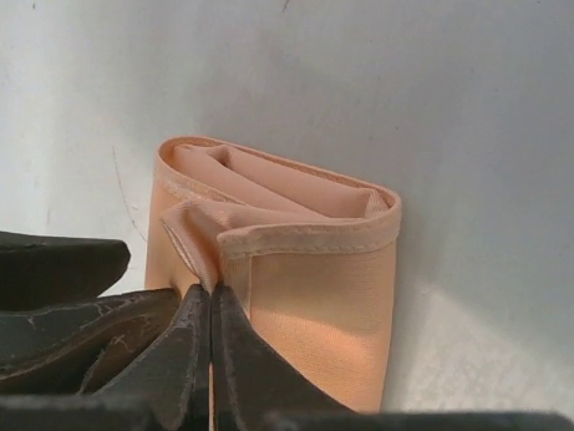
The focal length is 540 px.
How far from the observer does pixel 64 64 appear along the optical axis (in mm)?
245

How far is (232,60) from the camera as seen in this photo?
178 millimetres

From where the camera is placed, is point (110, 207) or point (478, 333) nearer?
point (478, 333)

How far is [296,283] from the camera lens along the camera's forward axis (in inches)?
5.27

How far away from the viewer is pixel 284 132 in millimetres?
169

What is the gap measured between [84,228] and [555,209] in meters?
0.205

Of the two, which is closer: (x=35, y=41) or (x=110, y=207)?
(x=110, y=207)

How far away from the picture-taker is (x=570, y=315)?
0.414ft

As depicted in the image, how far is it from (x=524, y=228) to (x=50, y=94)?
22.3 cm

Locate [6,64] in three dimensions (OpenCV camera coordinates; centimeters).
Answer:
(-15.6, -8.5, 28.3)

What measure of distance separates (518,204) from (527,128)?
1.7 cm

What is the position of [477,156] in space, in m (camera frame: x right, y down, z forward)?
(0.044, -0.014, 0.134)

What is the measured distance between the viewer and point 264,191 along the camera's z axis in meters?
0.156

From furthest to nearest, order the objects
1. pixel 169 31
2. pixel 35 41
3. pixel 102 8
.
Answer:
pixel 35 41 > pixel 102 8 > pixel 169 31

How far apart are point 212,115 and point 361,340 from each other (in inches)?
3.66

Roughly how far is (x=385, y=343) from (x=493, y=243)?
0.128 ft

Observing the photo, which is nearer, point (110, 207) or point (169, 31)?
point (169, 31)

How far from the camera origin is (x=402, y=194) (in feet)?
0.483

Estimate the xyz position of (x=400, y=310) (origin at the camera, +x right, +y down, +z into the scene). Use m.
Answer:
(0.031, 0.026, 0.152)

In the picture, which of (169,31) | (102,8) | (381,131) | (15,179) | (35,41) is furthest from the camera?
(15,179)

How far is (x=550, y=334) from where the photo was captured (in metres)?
0.129

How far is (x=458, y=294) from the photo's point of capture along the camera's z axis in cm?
14.1

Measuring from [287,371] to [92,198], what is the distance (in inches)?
7.35
